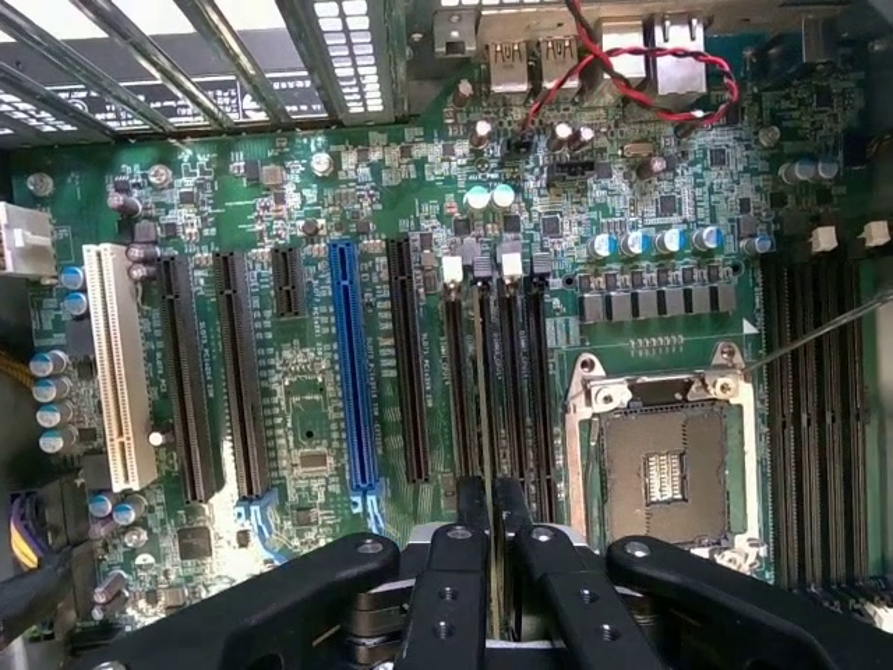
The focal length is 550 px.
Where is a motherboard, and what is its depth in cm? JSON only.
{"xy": [304, 328], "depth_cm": 20.6}
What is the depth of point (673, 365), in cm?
21.5
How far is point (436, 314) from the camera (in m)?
0.209
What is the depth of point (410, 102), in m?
0.203
